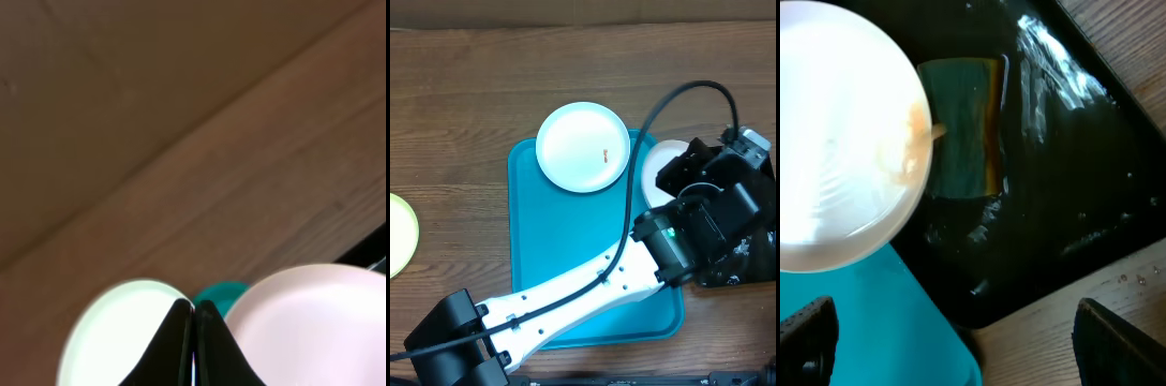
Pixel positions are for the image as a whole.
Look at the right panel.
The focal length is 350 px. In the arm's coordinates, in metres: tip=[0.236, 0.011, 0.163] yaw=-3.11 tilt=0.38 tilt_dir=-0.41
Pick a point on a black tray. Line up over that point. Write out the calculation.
Black tray: at (1075, 182)
Going straight down, the gripper lands at: (1035, 181)
Gap right in the image: about 0.027 m
Gap up in the image: about 0.001 m
Image right, in the arm's axes = (cos(yaw), sin(yaw)) = (cos(-3.11), sin(-3.11)) = (-1.000, -0.032)
Image up, in the arm's axes = (-sin(yaw), cos(yaw)) = (0.032, -1.000)
Move = gap right * image right + gap up * image up = 0.027 * (-1.000, -0.032) + 0.001 * (0.032, -1.000) = (-0.027, -0.002) m
New position = tip + move = (0.236, 0.011) + (-0.027, -0.002) = (0.209, 0.009) m
Length of the move = sqrt((-0.027)^2 + (-0.002)^2) = 0.027 m
Lined up before the move (within 0.02 m)? 0.027 >= 0.02, so no
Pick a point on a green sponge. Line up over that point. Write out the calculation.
Green sponge: at (962, 129)
Going straight down, the gripper lands at: (1035, 181)
Gap right in the image: about -0.047 m
Gap up in the image: about 0.037 m
Image right, in the arm's axes = (cos(yaw), sin(yaw)) = (cos(-3.11), sin(-3.11)) = (-1.000, -0.032)
Image up, in the arm's axes = (-sin(yaw), cos(yaw)) = (0.032, -1.000)
Move = gap right * image right + gap up * image up = -0.047 * (-1.000, -0.032) + 0.037 * (0.032, -1.000) = (0.048, -0.035) m
New position = tip + move = (0.236, 0.011) + (0.048, -0.035) = (0.284, -0.024) m
Length of the move = sqrt(0.048^2 + (-0.035)^2) = 0.059 m
Lined up before the move (within 0.02 m)? 0.059 >= 0.02, so no
